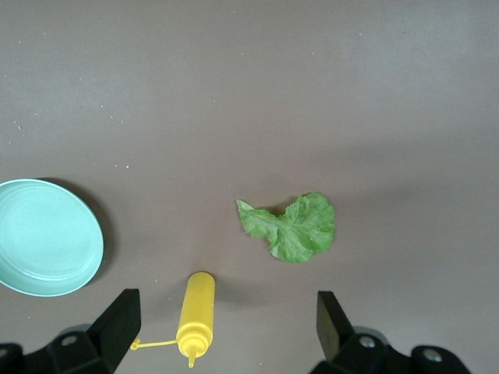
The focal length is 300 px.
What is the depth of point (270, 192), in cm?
49.0
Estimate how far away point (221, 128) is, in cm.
46.0
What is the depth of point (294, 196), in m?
0.494
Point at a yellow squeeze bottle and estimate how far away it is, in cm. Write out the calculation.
Location: (195, 333)
Endpoints: (180, 319), (213, 320)
Apparent size = √((213 − 180)² + (320 − 319)²) = 33 px
Actual size ≈ 4.5 cm
Depth = focal length × actual size / apparent size = 300 × 4.5 / 33 = 40.9 cm
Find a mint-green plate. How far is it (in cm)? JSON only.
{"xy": [51, 234], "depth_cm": 48.7}
